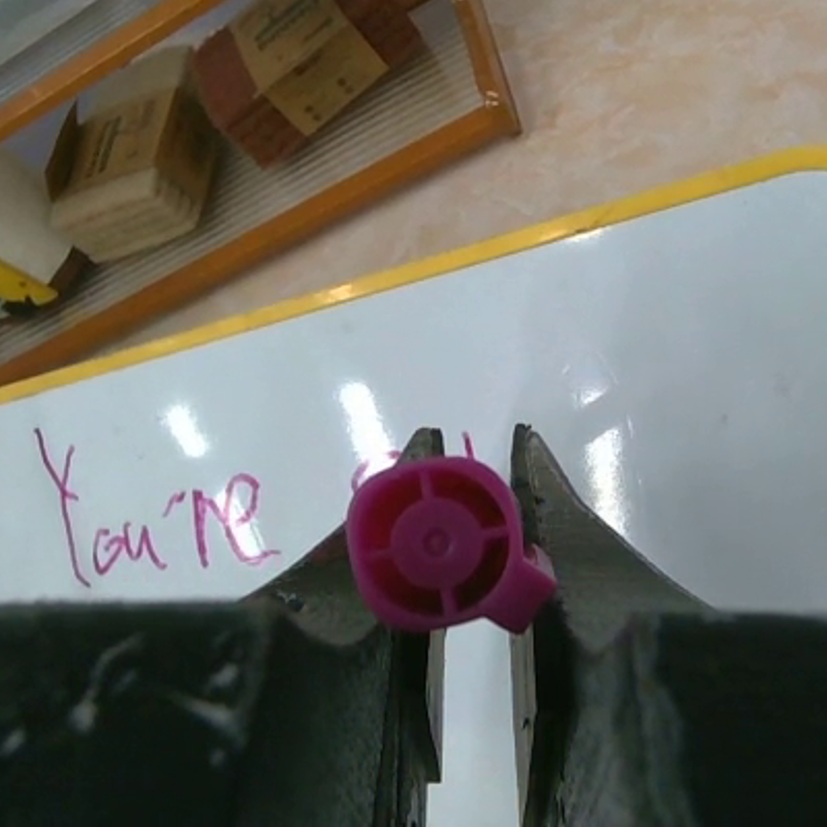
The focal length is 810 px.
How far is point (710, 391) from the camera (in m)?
0.195
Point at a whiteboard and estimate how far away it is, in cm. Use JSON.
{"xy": [728, 346], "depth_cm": 19.2}
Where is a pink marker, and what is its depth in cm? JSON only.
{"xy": [435, 538], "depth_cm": 7.6}
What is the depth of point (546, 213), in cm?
46.4
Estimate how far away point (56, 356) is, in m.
0.589
